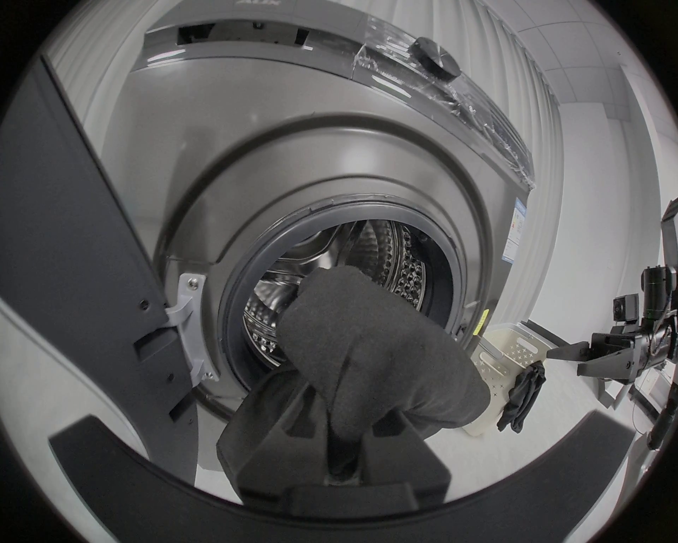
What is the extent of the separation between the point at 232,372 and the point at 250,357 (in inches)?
1.49

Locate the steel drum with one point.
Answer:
(388,255)

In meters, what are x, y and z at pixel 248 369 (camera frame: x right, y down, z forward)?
(-0.105, 0.116, 0.186)

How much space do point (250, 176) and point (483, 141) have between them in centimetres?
26.7

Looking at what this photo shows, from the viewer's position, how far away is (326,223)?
153 mm

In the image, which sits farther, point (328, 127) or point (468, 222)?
point (468, 222)

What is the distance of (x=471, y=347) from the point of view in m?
0.313

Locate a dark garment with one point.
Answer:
(522, 395)

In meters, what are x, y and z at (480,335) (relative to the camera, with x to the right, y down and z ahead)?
(0.289, 0.131, 0.304)

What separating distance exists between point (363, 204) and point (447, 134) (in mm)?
126

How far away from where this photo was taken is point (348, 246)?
46.8 centimetres

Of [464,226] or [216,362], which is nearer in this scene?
[216,362]

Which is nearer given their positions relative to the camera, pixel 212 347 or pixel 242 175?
pixel 242 175

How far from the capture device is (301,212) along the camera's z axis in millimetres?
145

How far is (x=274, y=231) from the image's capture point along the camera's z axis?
14.3cm

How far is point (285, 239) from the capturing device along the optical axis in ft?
0.482

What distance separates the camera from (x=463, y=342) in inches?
11.66

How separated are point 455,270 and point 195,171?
0.297 m

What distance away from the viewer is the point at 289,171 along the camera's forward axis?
0.134 metres
